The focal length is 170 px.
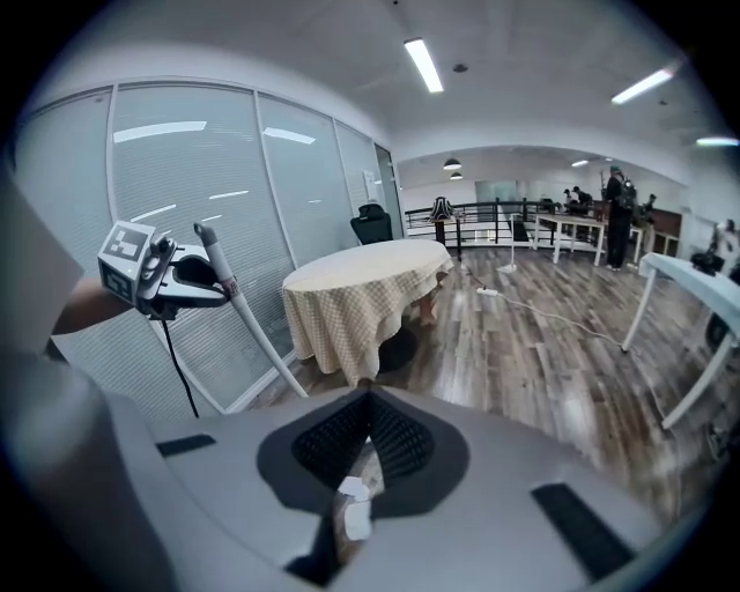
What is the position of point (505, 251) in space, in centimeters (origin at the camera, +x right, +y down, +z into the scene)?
(269.7, -98.1, 296.8)

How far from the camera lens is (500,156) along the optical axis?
2.631 m

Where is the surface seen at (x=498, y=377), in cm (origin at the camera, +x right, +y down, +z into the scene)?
(77.5, 47.8, 88.3)

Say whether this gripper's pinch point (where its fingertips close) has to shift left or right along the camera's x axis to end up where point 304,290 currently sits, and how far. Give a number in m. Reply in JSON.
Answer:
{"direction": "left", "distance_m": 0.281}

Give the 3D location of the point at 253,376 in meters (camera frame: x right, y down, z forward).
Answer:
(-0.909, 0.586, 1.121)

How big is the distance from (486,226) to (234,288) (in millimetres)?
4569

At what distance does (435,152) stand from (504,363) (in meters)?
3.962

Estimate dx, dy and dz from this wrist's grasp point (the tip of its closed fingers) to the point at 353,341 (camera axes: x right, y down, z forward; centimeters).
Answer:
(-8.0, 13.5, 66.2)

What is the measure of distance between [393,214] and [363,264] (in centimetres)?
305.4

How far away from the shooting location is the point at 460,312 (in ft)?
5.189

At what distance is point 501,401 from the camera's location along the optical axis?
2.456 ft

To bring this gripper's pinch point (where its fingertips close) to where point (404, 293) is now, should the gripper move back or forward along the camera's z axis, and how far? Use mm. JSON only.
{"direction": "forward", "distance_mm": 588}

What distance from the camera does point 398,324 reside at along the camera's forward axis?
27.94 inches

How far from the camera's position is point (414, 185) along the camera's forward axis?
12.674 ft

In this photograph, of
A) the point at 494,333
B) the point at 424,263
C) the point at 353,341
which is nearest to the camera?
the point at 424,263

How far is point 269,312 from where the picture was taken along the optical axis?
1250mm

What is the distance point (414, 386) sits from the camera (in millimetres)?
1003

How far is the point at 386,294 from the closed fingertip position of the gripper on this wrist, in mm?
555

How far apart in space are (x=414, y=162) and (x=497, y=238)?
259.4cm

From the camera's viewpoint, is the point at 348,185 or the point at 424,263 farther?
the point at 348,185

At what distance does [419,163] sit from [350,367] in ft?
15.443

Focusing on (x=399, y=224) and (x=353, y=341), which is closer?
(x=353, y=341)

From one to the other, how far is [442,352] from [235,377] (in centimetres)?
151.4

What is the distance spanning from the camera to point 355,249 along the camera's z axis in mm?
1408

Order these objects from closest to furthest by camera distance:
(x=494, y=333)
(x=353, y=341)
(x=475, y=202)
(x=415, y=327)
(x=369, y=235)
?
1. (x=353, y=341)
2. (x=494, y=333)
3. (x=415, y=327)
4. (x=369, y=235)
5. (x=475, y=202)

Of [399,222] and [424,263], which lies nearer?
[424,263]

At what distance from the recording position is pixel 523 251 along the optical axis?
2.806m
